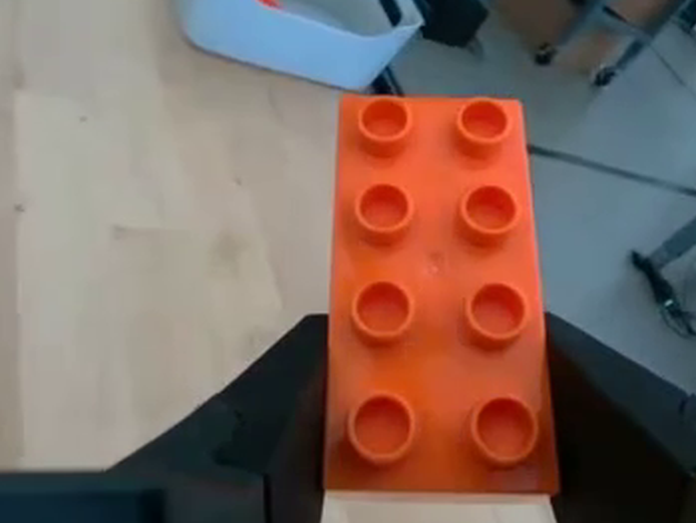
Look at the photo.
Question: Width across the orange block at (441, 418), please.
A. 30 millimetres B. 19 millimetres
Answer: A

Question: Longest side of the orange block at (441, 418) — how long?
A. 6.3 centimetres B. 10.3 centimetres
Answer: A

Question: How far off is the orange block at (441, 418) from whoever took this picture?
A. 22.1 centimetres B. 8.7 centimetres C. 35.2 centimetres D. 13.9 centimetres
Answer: B

